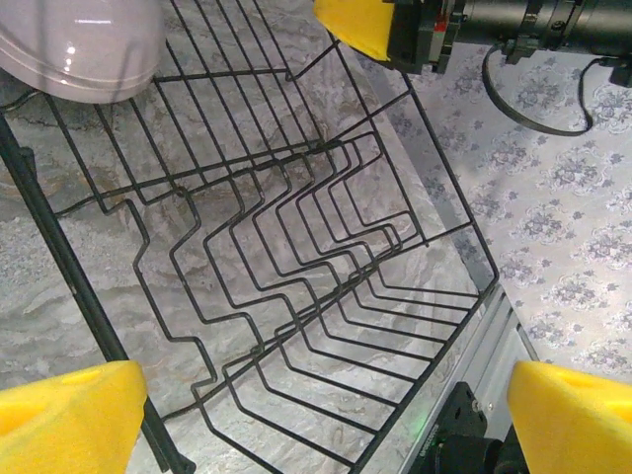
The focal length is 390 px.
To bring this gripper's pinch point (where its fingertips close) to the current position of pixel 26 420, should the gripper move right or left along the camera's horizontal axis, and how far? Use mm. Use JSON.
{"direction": "left", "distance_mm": 56}

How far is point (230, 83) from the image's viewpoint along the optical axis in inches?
14.76

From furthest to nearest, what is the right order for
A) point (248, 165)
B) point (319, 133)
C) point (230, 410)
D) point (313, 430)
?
1. point (319, 133)
2. point (248, 165)
3. point (313, 430)
4. point (230, 410)

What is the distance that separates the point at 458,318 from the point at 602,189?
0.824ft

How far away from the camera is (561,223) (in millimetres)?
546

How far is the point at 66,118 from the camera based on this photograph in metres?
0.27

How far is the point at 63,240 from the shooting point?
0.14m

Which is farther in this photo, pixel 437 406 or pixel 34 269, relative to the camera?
pixel 437 406

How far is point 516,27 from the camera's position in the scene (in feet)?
0.70

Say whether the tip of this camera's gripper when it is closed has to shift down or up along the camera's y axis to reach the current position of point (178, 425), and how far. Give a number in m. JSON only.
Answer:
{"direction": "down", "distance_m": 0.092}

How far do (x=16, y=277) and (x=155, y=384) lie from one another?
0.11 m

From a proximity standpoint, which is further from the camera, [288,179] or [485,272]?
[485,272]

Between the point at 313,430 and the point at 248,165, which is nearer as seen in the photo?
the point at 313,430

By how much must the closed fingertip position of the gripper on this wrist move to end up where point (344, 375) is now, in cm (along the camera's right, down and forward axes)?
(2.1, 9.6, 27.5)

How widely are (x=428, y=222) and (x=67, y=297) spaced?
17.14 inches

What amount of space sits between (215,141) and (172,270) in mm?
120

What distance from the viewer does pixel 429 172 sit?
631 mm

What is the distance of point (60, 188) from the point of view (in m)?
0.26

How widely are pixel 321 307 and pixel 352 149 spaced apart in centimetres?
20.3

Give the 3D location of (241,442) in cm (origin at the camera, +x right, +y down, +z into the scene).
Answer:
(-5.9, 15.3, 28.6)

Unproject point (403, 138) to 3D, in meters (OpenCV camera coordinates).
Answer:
(0.135, -0.162, 0.633)

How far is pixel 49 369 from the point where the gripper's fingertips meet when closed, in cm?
21.2

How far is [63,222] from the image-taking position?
0.25m

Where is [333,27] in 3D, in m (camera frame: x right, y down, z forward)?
(0.009, -0.151, 0.276)

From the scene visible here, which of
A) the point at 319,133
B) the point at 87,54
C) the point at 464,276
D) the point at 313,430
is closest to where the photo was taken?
the point at 87,54

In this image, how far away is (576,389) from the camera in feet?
0.24

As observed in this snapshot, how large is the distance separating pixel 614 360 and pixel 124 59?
0.73 m
